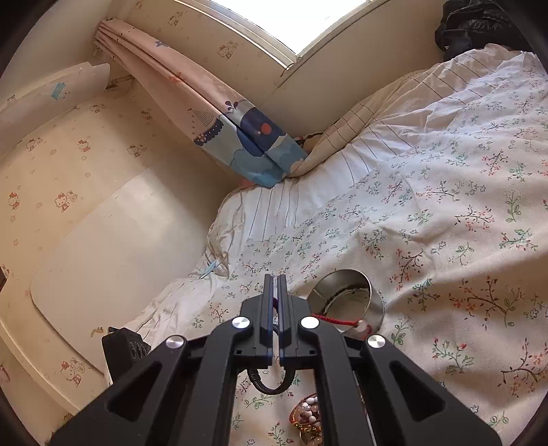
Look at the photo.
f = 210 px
Ranking the surface at (334, 197) and the surface at (281, 307) by depth, the farther comes out as the surface at (334, 197).
Relative to the camera, the surface at (203, 198) sits at a depth of 45.8 in.
The distance between the lens and the surface at (223, 307) is 20.8 in.
The distance from the camera to the surface at (445, 209) is 8.2 in.
Measured from the camera, the surface at (136, 165) is 37.1 in away.
